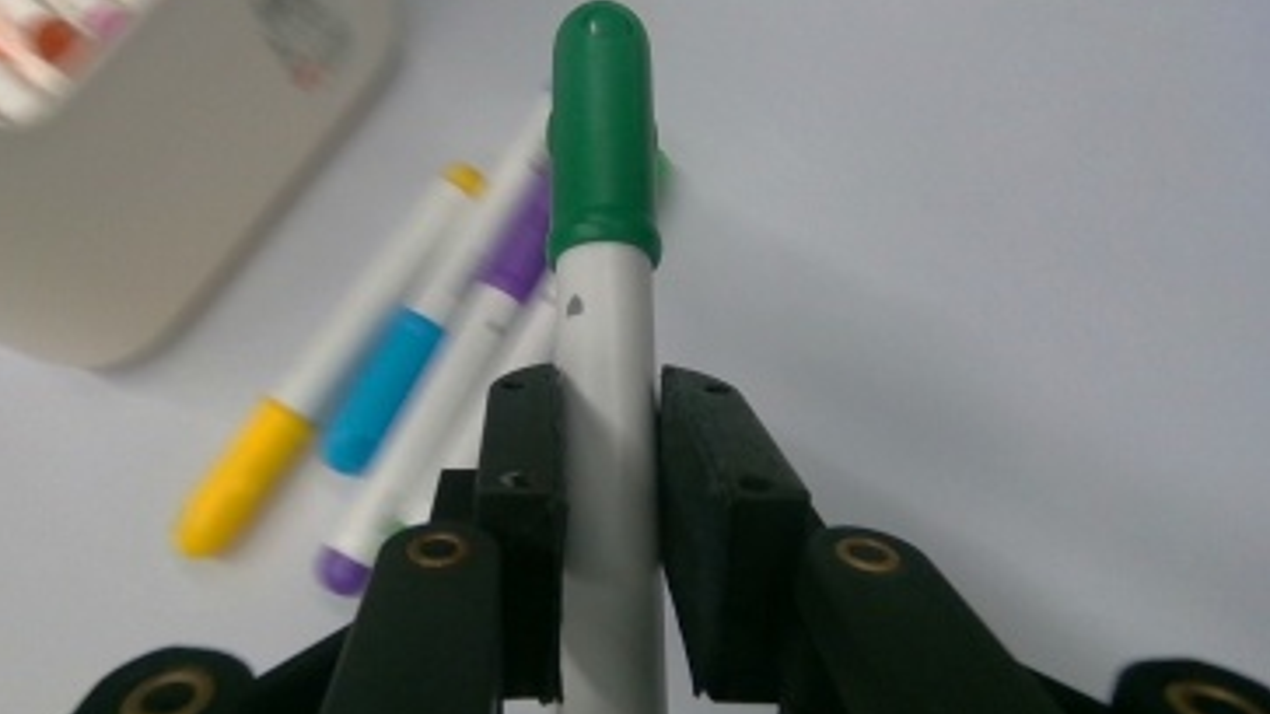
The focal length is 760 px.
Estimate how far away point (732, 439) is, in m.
0.084
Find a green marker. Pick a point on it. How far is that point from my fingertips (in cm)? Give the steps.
Where the fingertips would meet: at (592, 415), depth: about 11.2 cm
Green marker: at (600, 134), depth: about 11.8 cm
Forward = object depth - fingertip depth = 11.8 - 11.2 = 0.6 cm
Right of the fingertips: about 0.2 cm
Down from the fingertips: about -4.3 cm
Distance = sqrt(forward^2 + right^2 + down^2) = sqrt(0.6^2 + 0.2^2 + (-4.3)^2) = 4.3 cm
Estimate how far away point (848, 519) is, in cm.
18.4
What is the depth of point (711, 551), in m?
0.076
